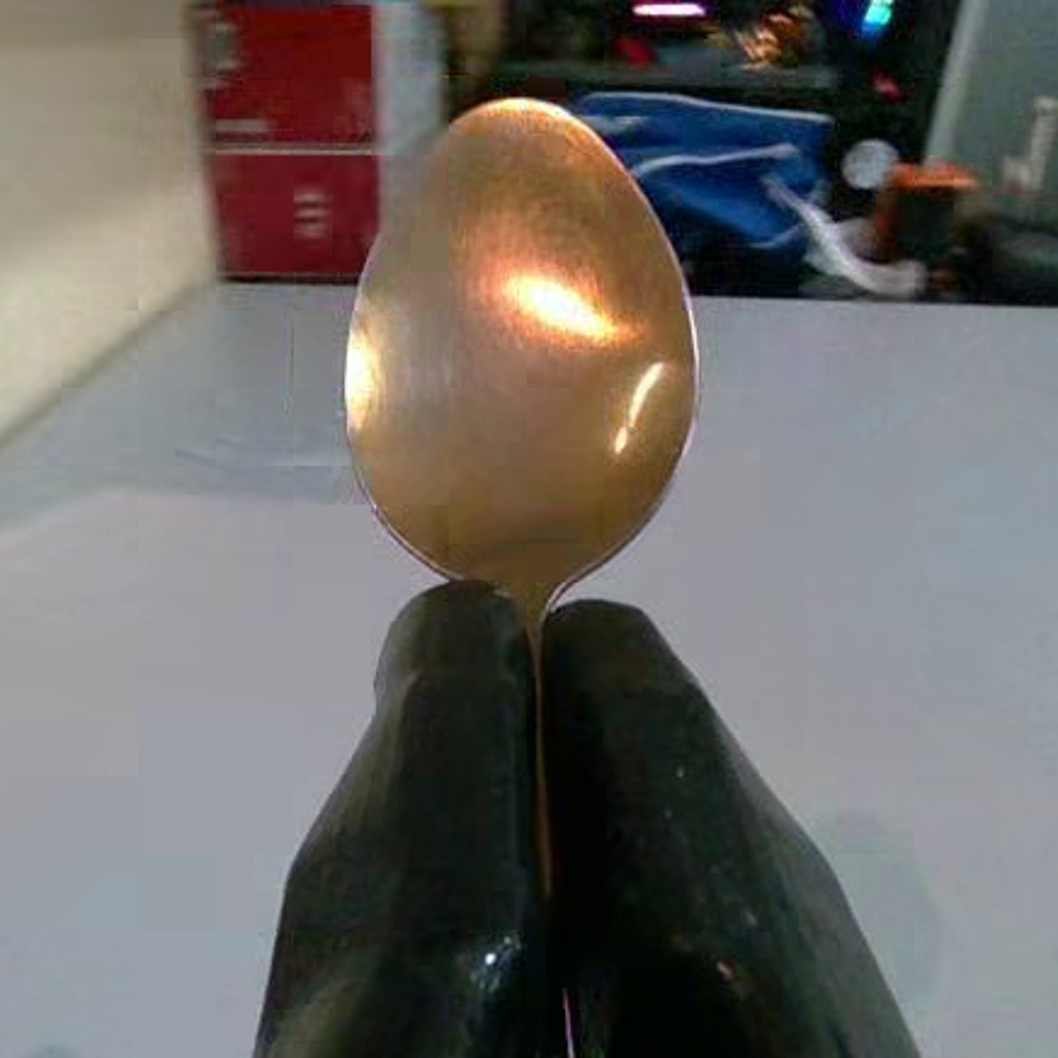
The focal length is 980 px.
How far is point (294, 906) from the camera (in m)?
0.064
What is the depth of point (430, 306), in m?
0.118
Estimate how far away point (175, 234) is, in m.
0.792
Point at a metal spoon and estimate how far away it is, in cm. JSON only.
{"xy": [522, 338], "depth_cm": 11.5}
